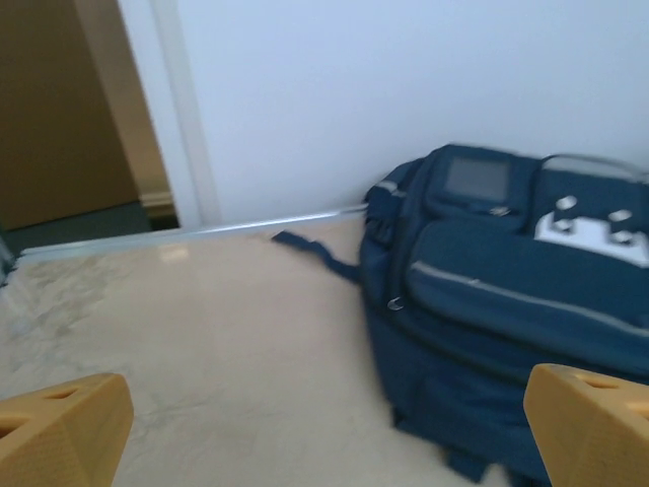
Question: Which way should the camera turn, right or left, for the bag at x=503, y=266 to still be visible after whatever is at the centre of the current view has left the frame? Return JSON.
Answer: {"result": "right"}

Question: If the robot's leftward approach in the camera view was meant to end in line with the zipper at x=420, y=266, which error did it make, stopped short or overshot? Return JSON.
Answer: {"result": "overshot"}

